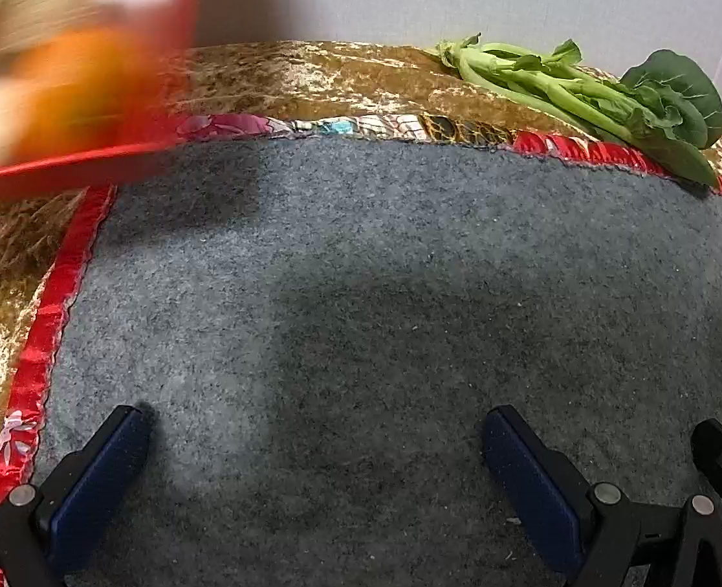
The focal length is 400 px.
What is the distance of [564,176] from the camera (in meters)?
0.151

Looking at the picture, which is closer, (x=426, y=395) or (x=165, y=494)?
(x=165, y=494)

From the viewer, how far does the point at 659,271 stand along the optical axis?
132 mm

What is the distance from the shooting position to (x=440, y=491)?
0.304ft

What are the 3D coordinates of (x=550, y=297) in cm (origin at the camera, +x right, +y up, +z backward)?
(6.4, -0.1, -12.5)

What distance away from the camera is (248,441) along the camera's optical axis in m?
0.093

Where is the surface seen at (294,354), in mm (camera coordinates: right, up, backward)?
(-18, -17, -107)

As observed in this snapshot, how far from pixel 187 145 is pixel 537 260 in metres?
0.143

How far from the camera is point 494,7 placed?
214 millimetres

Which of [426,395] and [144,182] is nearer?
[426,395]

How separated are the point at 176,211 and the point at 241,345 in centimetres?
5.9

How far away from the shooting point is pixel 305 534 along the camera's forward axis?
0.274 feet

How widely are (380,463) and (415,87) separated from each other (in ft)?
0.603

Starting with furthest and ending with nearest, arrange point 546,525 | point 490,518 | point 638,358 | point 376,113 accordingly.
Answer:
point 376,113, point 638,358, point 490,518, point 546,525

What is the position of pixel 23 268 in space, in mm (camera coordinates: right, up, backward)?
(-134, 10, -118)

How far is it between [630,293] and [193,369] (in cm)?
15.2

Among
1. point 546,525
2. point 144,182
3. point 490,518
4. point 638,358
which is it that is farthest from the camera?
point 144,182

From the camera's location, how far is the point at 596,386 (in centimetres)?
11.0

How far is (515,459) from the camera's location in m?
0.086

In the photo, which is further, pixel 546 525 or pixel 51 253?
pixel 51 253

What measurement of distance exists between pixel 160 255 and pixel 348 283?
6.2cm

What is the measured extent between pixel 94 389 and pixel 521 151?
181 millimetres

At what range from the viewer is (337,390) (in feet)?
0.338
